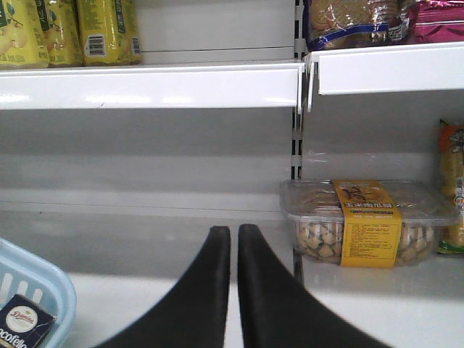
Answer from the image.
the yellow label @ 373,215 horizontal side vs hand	right
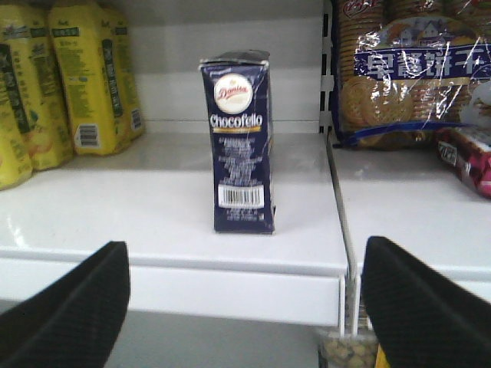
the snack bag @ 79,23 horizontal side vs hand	left
